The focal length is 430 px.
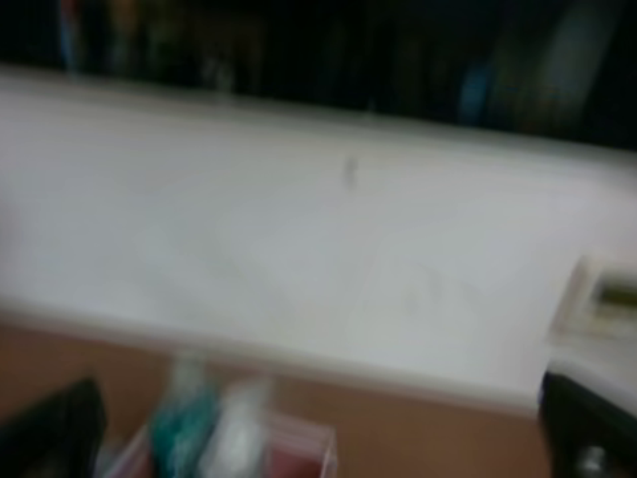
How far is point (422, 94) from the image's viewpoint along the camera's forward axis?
58.3cm

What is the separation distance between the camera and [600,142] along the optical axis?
0.58m

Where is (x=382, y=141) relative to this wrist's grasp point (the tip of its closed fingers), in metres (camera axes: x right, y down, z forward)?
(0.088, -0.166, 0.487)

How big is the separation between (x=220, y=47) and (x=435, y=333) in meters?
0.53

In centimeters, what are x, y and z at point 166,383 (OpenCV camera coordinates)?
(-22.9, 21.7, 64.5)

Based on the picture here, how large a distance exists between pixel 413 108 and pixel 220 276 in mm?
386

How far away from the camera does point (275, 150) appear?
604mm

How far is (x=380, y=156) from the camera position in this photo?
588 mm

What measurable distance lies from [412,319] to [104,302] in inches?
20.53

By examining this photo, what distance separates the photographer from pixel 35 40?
0.61 meters

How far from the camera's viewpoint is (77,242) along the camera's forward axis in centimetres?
70.2

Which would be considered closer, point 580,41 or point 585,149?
point 580,41

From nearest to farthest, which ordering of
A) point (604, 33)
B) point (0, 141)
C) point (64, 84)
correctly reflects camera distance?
point (604, 33)
point (64, 84)
point (0, 141)

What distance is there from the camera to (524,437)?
64.2cm

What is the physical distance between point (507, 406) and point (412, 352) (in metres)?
0.18

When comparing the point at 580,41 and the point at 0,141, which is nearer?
the point at 580,41

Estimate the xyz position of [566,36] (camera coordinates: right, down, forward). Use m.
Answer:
(0.313, -0.256, 0.543)

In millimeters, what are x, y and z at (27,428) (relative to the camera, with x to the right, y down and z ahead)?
(-49, 32, 71)

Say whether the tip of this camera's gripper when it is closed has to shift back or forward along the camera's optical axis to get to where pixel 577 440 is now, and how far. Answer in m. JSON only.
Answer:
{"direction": "back", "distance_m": 0.019}

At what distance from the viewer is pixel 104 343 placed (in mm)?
724

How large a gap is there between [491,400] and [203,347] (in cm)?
49.1

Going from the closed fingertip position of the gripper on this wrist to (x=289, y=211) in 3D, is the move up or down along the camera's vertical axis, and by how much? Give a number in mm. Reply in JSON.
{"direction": "up", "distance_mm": 74}

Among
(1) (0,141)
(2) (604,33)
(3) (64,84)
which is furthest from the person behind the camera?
(1) (0,141)

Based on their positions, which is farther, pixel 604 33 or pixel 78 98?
pixel 78 98

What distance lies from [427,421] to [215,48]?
621mm

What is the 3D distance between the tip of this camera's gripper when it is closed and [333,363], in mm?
650

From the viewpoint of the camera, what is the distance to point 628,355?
0.64 metres
